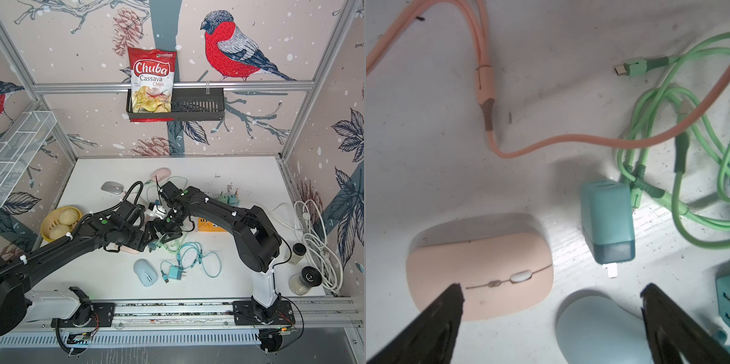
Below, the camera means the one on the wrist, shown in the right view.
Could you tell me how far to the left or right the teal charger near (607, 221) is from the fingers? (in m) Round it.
Right: 0.03 m.

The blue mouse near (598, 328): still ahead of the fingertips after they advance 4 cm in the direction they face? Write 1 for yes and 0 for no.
0

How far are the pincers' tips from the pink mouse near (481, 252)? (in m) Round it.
0.07 m.

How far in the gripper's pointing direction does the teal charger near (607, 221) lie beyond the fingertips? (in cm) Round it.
4 cm.

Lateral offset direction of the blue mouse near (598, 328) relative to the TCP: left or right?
Right.

